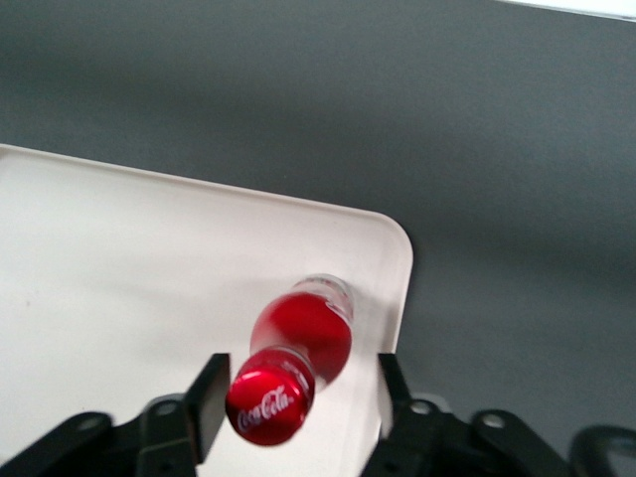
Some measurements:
Find the distance between the tray at pixel (119,258) and the spot at pixel (406,403). I need it in cm. Leave out the unit.

28.5

Find the distance between the spot at pixel (551,216) and the spot at pixel (523,352). I need it in cm. Leave out the unit.

10.8

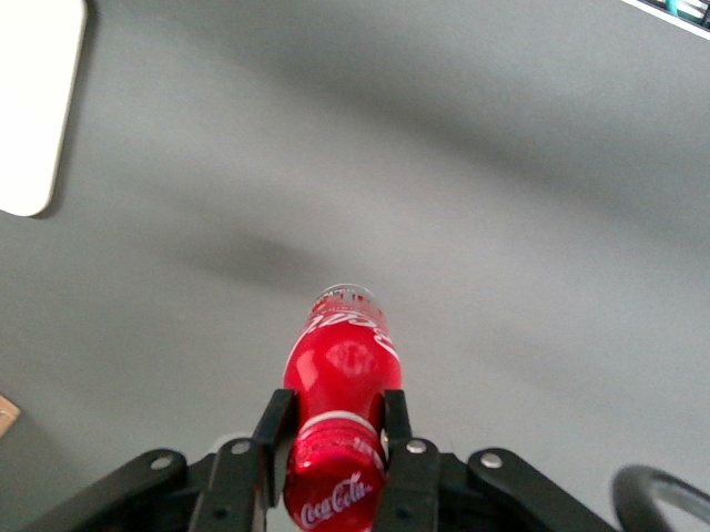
Find the distance between the bottle at pixel (338,411) and the spot at pixel (304,494). I need it in cm. Leave out the unit.

2.5

Find the distance between the spot at pixel (202,163) and the spot at pixel (652,39). I need it in cm. Leave out the unit.

48.8

